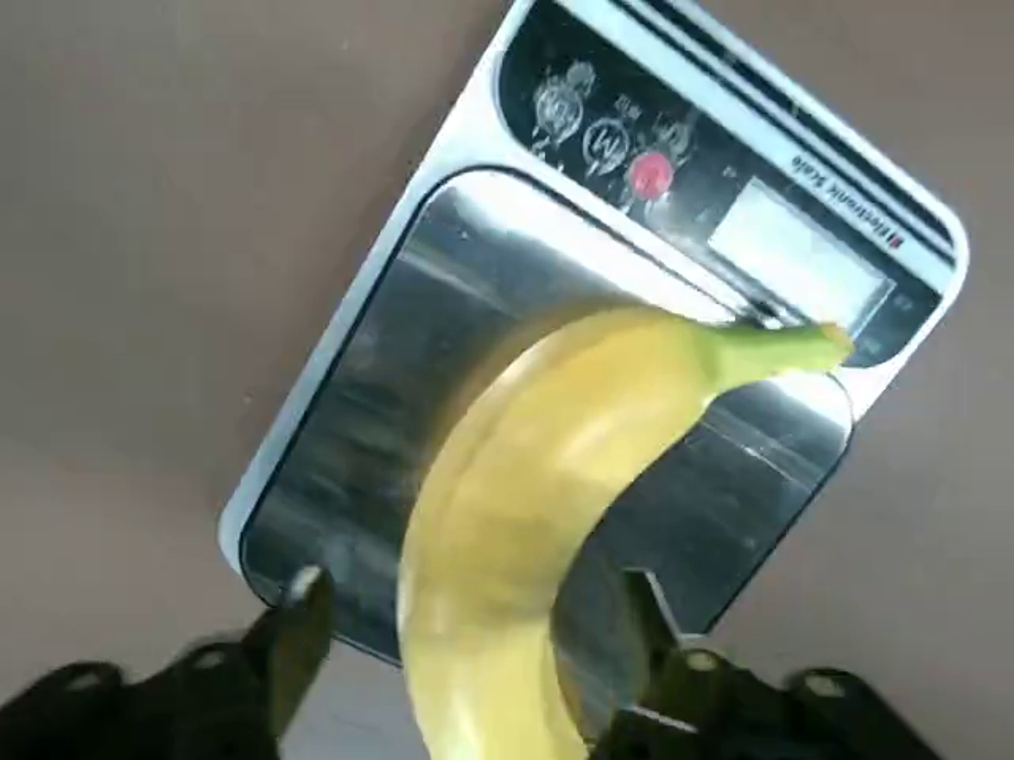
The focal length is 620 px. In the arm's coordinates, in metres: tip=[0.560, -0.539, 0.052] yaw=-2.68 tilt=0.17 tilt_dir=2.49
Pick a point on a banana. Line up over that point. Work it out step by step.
Banana: at (523, 523)
Going straight down, the gripper lands at: (477, 587)
Gap right in the image ≈ 0.012 m
Gap up in the image ≈ 0.019 m
Image right, in the arm's axes = (cos(yaw), sin(yaw)) = (cos(-2.68), sin(-2.68)) = (-0.895, -0.445)
Image up, in the arm's axes = (-sin(yaw), cos(yaw)) = (0.445, -0.895)
Move = gap right × image right + gap up × image up = 0.012 × (-0.895, -0.445) + 0.019 × (0.445, -0.895) = (-0.002, -0.022) m
New position = tip + move = (0.560, -0.539) + (-0.002, -0.022) = (0.558, -0.561) m
Length of the move = √((-0.002)² + (-0.022)²) = 0.022 m
Lined up before the move (within 0.02 m)? 0.022 ≥ 0.02, so no
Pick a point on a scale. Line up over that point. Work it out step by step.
Scale: at (396, 396)
Going straight down, the gripper lands at: (477, 587)
Gap right in the image ≈ -0.022 m
Gap up in the image ≈ 0.041 m
Image right, in the arm's axes = (cos(yaw), sin(yaw)) = (cos(-2.68), sin(-2.68)) = (-0.895, -0.445)
Image up, in the arm's axes = (-sin(yaw), cos(yaw)) = (0.445, -0.895)
Move = gap right × image right + gap up × image up = -0.022 × (-0.895, -0.445) + 0.041 × (0.445, -0.895) = (0.038, -0.027) m
New position = tip + move = (0.560, -0.539) + (0.038, -0.027) = (0.598, -0.566) m
Length of the move = √(0.038² + (-0.027)²) = 0.047 m
Lined up before the move (within 0.02 m)? 0.047 ≥ 0.02, so no
